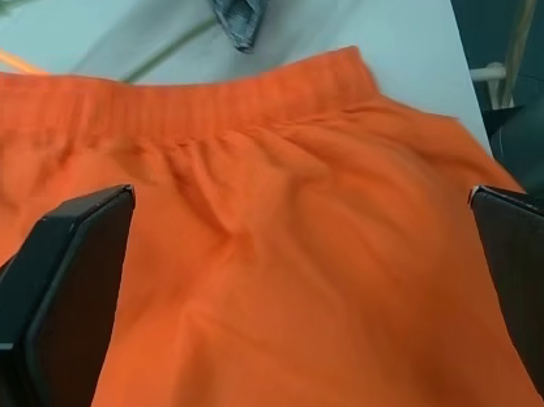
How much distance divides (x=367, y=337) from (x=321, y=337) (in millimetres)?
17

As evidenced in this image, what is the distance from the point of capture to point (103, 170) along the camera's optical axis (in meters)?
0.248

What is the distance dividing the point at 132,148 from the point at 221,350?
0.111 metres

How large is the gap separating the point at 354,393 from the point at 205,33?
221 mm

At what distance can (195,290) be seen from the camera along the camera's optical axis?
21.7cm

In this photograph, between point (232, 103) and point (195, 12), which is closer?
point (232, 103)

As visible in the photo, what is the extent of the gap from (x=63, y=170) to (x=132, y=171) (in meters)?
0.038

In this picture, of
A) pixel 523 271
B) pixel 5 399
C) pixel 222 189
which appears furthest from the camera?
pixel 222 189

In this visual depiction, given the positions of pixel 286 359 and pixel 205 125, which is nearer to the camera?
pixel 286 359

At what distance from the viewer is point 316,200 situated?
0.743 feet

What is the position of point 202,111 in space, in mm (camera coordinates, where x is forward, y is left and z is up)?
(255, 35, 46)

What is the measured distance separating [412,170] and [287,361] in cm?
9.5

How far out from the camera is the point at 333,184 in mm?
228

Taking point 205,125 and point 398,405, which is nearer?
point 398,405

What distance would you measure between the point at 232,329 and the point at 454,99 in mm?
151

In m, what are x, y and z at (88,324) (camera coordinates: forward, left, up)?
(0.076, 0.027, -0.018)

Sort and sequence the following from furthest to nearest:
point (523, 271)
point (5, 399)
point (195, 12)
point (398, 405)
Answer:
point (195, 12) > point (398, 405) > point (523, 271) > point (5, 399)

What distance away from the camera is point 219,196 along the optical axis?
0.235m

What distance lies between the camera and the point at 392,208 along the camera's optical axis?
21.8 cm

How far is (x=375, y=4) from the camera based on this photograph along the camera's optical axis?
0.965ft

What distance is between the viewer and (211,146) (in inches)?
9.85

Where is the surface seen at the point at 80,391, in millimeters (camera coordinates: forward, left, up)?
(75, 28, -27)

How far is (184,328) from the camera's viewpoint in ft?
0.688
